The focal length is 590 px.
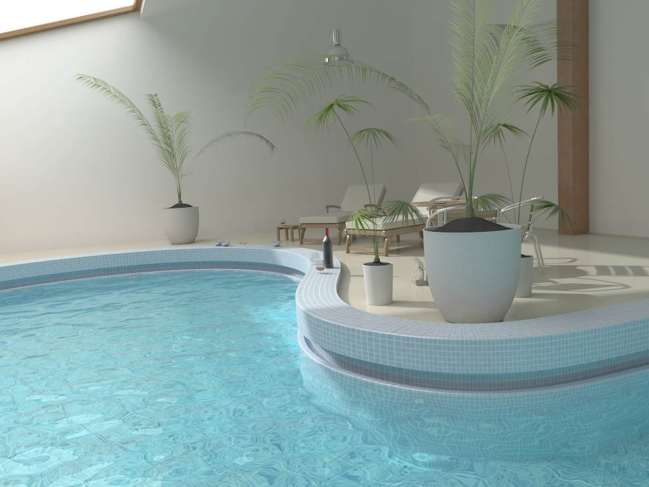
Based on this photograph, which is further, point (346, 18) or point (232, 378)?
point (346, 18)

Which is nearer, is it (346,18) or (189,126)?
(189,126)

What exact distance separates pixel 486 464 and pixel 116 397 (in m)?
2.30

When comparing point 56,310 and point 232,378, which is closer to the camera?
point 232,378

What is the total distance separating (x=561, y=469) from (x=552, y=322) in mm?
1274

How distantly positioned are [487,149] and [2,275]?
26.8 ft

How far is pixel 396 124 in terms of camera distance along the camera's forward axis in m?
13.0

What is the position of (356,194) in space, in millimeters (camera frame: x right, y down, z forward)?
(559, -860, 10458)

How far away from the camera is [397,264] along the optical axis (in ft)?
22.5

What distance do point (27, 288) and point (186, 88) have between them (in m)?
5.05

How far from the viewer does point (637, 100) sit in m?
7.81

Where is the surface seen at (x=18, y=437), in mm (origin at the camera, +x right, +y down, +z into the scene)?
(-1654, 1050, 3181)

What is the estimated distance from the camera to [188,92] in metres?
11.4

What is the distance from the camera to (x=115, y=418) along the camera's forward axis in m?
3.38

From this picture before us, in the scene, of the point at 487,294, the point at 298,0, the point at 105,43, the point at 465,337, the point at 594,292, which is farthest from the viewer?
the point at 298,0

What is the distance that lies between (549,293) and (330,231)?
22.2 ft

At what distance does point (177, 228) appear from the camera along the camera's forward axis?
33.9ft

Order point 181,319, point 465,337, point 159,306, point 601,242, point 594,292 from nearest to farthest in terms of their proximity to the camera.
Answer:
1. point 465,337
2. point 594,292
3. point 181,319
4. point 159,306
5. point 601,242

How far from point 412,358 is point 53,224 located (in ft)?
29.7

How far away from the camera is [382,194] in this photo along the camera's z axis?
10306 millimetres

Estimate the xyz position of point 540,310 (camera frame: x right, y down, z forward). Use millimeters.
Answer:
(1565, 489, 4300)

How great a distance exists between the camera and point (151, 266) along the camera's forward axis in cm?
912

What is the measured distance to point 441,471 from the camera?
2.59 m
